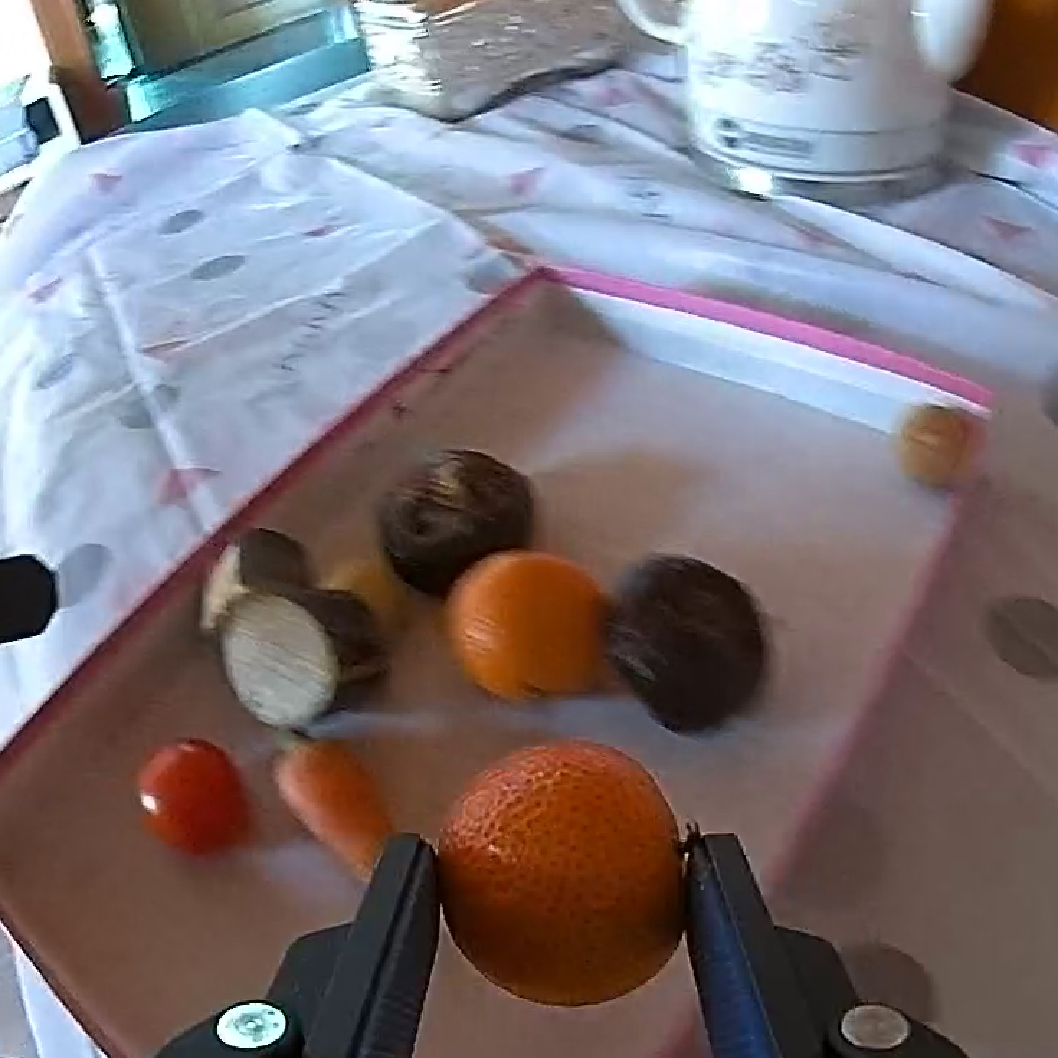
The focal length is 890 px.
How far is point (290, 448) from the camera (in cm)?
32.6
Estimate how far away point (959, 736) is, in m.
0.22
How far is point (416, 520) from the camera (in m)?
0.25
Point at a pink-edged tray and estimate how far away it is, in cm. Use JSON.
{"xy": [662, 419], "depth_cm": 30.4}
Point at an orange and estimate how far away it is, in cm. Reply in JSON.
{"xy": [559, 854], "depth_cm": 11.2}
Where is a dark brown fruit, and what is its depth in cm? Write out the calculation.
Position in the image: (687, 639)
Edges: (631, 569), (742, 707)
Size in the image = sqrt((742 - 631)**2 + (707 - 569)**2) = 177 px
Actual size ~ 4.3 cm
Depth = focal length * actual size / size in the image = 890 * 4.3 / 177 = 21.6 cm
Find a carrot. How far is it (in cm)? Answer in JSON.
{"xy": [327, 789], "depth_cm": 20.4}
